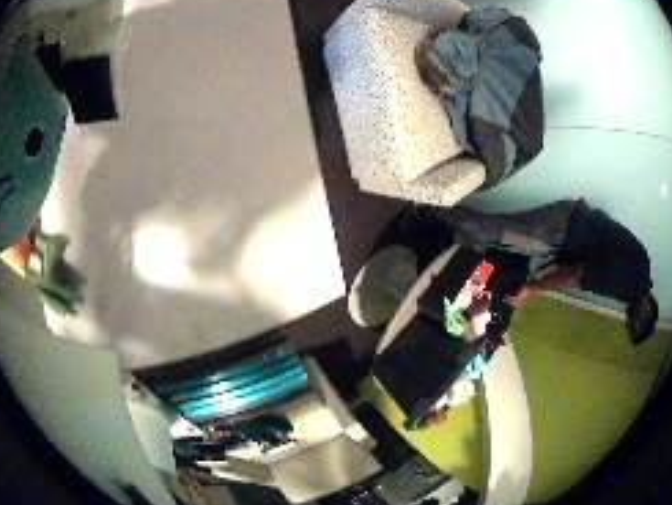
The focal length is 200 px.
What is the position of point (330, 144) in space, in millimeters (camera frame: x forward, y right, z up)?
(918, -27, 530)

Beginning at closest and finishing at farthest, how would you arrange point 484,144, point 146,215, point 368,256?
1. point 146,215
2. point 484,144
3. point 368,256

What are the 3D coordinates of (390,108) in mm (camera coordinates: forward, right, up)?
(548, 187, 460)

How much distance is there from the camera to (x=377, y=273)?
4.523 feet

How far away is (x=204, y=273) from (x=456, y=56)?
3.037 ft

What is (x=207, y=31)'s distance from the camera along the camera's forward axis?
3.22 inches

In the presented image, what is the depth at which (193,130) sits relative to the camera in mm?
117

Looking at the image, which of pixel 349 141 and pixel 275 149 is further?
pixel 349 141

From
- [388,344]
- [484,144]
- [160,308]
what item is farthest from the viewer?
[388,344]

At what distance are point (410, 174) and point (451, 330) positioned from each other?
0.589 m

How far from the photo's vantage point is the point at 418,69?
523 millimetres

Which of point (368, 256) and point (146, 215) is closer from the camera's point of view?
point (146, 215)

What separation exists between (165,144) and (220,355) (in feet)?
0.848

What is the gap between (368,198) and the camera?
115.5 cm

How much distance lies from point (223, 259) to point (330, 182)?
912 mm

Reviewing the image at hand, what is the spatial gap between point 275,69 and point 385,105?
1.944 feet

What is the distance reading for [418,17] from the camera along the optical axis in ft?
1.389

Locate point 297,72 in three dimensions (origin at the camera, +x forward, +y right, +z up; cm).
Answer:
(13.3, -3.5, 15.5)

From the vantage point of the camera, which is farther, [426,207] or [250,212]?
[426,207]

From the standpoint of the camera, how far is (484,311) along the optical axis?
76.5 centimetres

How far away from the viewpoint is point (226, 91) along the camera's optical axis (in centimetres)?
11.5

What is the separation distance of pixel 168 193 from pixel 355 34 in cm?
83.5

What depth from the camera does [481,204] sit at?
1.656 meters
